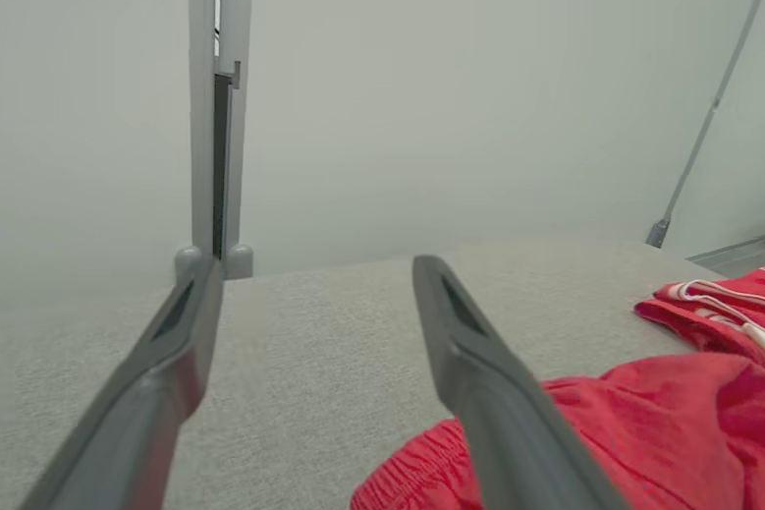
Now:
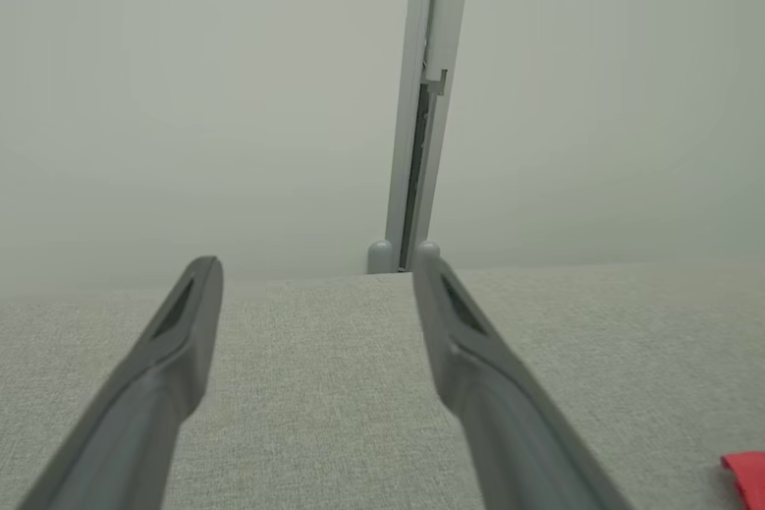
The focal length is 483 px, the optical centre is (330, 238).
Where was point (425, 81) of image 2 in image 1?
[219, 72]
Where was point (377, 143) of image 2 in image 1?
[171, 141]
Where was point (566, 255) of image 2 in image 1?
[381, 248]
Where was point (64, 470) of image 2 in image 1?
on the gripper
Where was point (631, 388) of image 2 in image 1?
[388, 403]
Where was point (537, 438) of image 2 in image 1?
on the gripper
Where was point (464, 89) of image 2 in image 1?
[259, 84]
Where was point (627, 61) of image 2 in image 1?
[420, 58]
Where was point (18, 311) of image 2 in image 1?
out of view
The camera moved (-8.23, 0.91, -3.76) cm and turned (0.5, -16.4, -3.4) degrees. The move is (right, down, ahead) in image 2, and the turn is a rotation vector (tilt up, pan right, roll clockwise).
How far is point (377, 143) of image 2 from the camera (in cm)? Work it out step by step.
Same point in image 1: (171, 141)
Lens distortion: small
Corrected for the turn = (171, 141) rotated by (-0.5, 16.4, 3.4) degrees = (320, 145)
Parallax in x = 320 - 377 = -57 px
Pixels from centre = 320 - 330 = -10 px
Depth = (focal length * move right - pixels from centre * move ahead) / parallax = (483 * (-8.23) - (-10) * (-3.76)) / (-57) = (-3975.09 - 37.6) / (-57) = -4012.69 / (-57) = 70.4 cm
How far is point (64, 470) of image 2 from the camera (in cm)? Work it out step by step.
Same point in image 1: it moves with the camera, so can't triangulate
Estimated depth ≈ 6.0 cm
